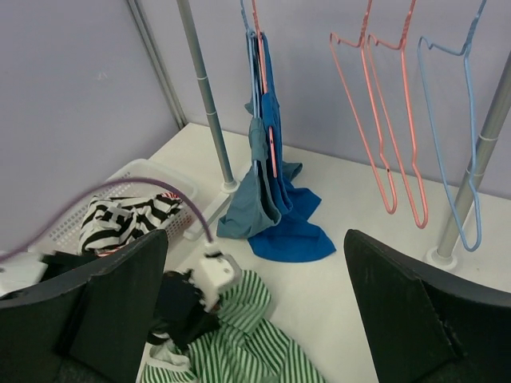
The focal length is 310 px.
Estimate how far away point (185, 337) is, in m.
0.442
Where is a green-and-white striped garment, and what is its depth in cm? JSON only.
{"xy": [249, 351], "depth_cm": 52.1}
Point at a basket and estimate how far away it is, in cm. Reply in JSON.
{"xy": [62, 238], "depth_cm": 75.3}
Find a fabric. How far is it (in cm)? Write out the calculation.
Pixel: (116, 221)
Edge pixels: (82, 226), (168, 221)
Apparent size = √((168 − 82)² + (226 − 221)²) = 86 px
Real size ≈ 20.0 cm
Depth = focal length × real size / apparent size = 310 × 20.0 / 86 = 72.1 cm
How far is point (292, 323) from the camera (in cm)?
59.3
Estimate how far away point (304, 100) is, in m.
0.813
